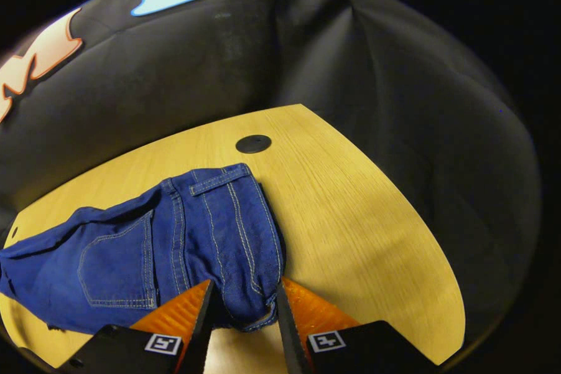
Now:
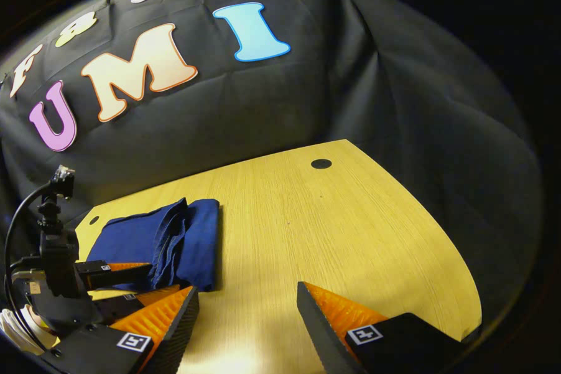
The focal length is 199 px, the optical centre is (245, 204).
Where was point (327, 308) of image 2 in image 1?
on the gripper
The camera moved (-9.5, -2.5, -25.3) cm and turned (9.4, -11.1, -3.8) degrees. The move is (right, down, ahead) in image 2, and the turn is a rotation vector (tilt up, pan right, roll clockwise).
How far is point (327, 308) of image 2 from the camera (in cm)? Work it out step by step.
Same point in image 1: it moves with the camera, so can't triangulate
Depth by eye ≈ 10.1 cm
